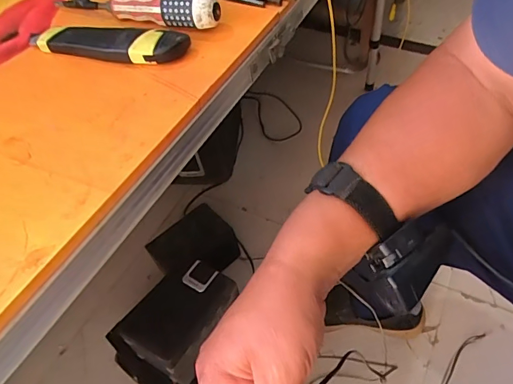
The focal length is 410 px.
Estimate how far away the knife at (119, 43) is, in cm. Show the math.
Edges: (30, 39), (188, 49)
True span parallel to the image plane ≈ 14.6 cm
Span in pixels = sqrt((188 - 30)^2 + (49 - 39)^2) = 158 px
Depth = focal length * true span / span in pixels = 410 * 14.6 / 158 = 37.9 cm
